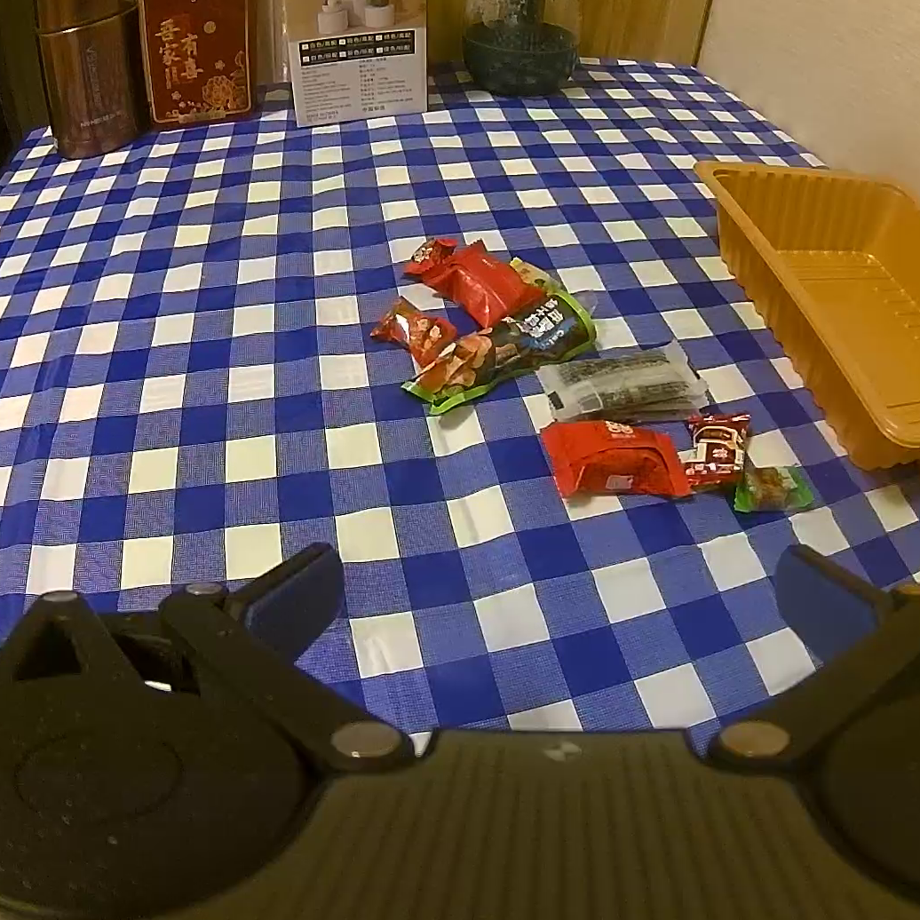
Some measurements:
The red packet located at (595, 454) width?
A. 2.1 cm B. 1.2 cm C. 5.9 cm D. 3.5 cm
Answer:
D.
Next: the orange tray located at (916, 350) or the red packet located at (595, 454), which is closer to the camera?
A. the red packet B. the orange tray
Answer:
A.
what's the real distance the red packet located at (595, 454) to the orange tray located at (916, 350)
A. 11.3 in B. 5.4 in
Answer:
A.
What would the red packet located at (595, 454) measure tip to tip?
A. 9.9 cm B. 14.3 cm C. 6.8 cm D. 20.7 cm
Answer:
C.
